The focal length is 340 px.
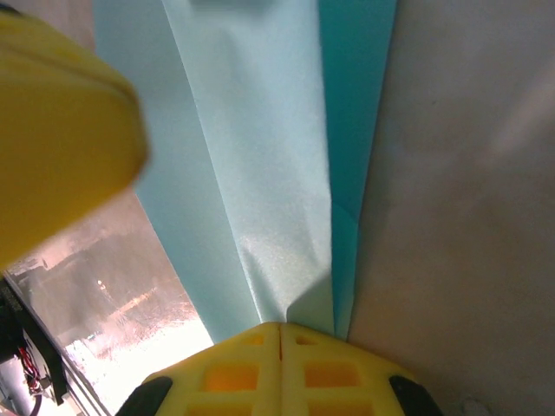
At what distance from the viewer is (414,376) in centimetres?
7.0

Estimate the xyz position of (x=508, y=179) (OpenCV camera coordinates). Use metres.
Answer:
(0.034, -0.005, 0.050)

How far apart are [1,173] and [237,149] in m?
0.051

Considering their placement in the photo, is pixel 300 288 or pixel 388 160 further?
pixel 300 288

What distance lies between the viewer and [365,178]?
6.5 centimetres

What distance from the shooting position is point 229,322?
11.0 cm

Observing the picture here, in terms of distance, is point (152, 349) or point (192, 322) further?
point (152, 349)

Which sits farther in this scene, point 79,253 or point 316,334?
point 79,253

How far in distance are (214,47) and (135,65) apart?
0.120 ft

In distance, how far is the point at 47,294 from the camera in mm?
259

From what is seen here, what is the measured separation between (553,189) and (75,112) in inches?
2.65

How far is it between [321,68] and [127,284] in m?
0.133

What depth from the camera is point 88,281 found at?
18.8 centimetres

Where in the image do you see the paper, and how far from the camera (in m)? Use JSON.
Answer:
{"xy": [260, 173], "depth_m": 0.083}

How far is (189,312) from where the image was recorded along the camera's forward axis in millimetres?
124

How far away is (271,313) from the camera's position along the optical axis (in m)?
0.095

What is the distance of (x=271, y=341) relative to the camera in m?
0.078

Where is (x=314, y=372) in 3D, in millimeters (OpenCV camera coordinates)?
(8, 34, 72)
